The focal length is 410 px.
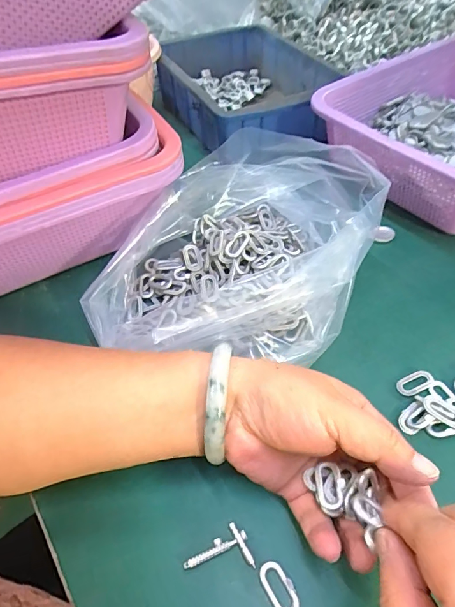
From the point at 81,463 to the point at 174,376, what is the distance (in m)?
0.070

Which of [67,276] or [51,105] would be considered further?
[67,276]

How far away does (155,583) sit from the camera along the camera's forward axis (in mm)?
219

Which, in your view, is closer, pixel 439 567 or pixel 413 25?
pixel 439 567

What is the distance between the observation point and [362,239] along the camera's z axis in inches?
12.20

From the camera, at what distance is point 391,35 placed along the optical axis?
675 millimetres

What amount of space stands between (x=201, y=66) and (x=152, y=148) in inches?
14.41

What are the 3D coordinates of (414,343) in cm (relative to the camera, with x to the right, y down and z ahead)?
(14.6, 3.2, 31.7)

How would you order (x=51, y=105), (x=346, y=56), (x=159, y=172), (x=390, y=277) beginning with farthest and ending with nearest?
(x=346, y=56) > (x=390, y=277) > (x=159, y=172) > (x=51, y=105)

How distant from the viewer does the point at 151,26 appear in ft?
2.263

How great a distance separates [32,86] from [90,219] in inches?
4.16

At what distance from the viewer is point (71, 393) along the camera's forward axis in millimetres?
223

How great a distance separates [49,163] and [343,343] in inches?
10.12

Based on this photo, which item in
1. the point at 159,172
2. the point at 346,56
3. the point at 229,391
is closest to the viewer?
the point at 229,391

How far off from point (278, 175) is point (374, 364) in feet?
0.605

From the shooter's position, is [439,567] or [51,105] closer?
[439,567]

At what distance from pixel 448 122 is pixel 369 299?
8.90 inches

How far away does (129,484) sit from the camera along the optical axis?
0.253 metres

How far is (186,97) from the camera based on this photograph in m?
0.517

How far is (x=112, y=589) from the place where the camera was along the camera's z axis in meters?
0.220

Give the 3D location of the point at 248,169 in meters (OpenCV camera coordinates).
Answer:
(0.019, -0.119, 0.361)

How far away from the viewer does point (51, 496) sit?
0.823 feet

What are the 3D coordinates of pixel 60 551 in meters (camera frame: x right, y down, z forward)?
(-0.096, 0.143, 0.234)
